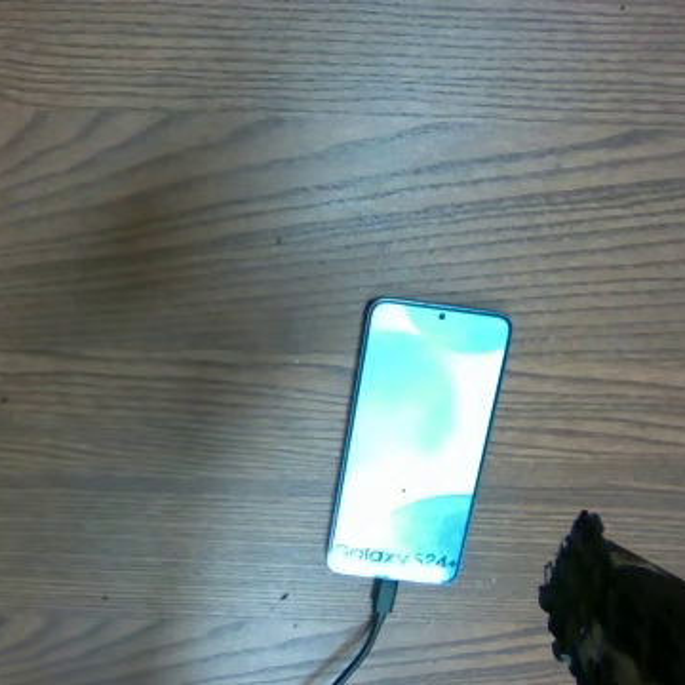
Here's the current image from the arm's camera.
Could you work out how far sideways the hand needs to shift to line up with the phone seen at (434, 345)?
Right: 8.5 cm.
How deep is the phone seen at (434, 345) relative to the fingertips, in the gripper's pointing direction?
21.6 cm.
